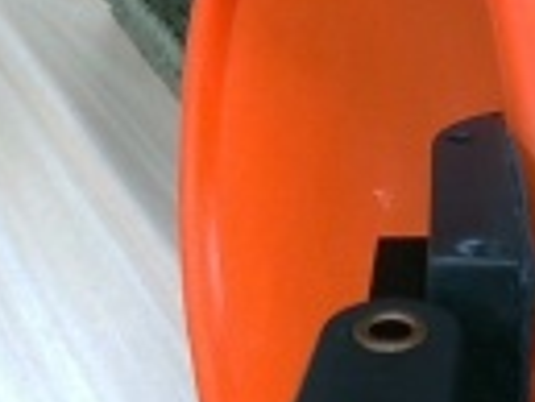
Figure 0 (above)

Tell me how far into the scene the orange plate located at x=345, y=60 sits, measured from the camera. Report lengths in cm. 20.2
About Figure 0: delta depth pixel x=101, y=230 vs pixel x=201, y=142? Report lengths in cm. 16.0
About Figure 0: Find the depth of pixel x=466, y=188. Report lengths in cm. 8.6
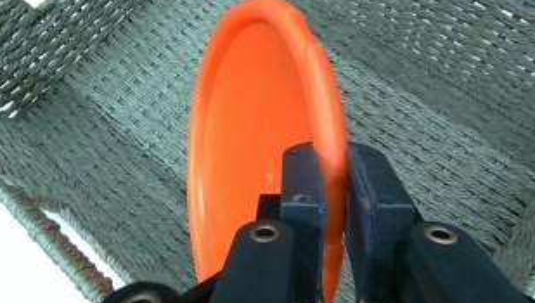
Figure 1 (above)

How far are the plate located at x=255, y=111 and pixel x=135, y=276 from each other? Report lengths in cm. 11.5
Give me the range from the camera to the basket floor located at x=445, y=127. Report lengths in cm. 28.0
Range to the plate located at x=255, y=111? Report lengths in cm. 19.7
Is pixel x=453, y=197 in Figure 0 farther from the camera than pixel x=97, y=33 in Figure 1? Nope.
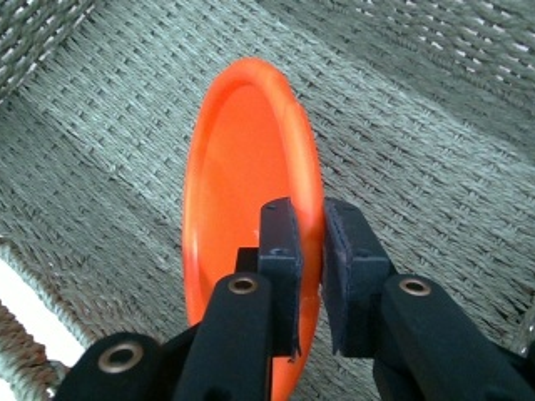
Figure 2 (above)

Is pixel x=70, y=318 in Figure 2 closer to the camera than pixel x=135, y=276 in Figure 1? Yep.
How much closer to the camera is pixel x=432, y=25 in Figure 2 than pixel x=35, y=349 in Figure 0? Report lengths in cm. 18.5
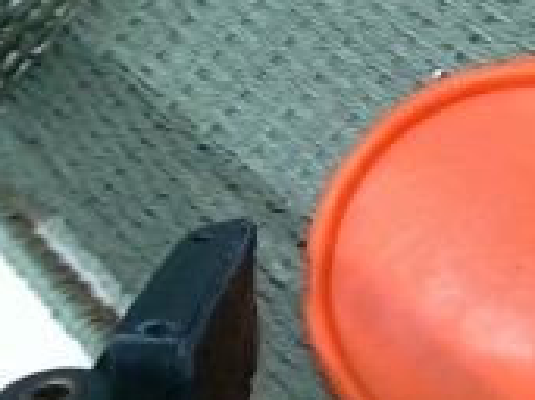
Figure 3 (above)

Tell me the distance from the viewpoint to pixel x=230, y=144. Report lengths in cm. 30.4
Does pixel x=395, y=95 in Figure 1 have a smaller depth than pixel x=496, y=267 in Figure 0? Nope.
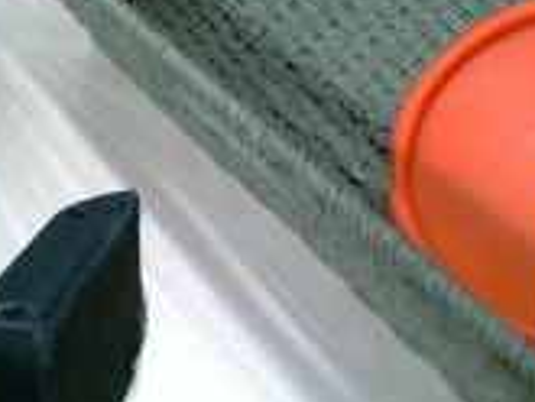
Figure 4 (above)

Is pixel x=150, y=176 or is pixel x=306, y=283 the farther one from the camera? pixel x=150, y=176
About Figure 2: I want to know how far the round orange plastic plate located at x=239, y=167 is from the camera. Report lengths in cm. 19.2
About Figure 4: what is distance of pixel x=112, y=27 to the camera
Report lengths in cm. 26.9
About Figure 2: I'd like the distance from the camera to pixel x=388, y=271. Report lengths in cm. 7.4
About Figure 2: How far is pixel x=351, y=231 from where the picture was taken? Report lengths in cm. 8.5
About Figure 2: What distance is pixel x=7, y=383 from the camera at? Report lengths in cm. 11.5
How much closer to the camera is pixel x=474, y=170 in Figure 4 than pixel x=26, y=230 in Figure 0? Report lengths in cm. 16.0
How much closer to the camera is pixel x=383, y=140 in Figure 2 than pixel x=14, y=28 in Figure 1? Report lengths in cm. 5.8
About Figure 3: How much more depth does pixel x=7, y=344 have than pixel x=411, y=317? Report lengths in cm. 10.0
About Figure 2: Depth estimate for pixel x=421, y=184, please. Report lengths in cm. 22.3
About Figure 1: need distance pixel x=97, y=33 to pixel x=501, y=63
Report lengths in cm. 33.3
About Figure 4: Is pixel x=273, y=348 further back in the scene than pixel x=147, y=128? Nope.
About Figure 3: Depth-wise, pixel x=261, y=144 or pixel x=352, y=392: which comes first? pixel x=352, y=392
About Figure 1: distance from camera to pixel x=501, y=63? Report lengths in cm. 24.1
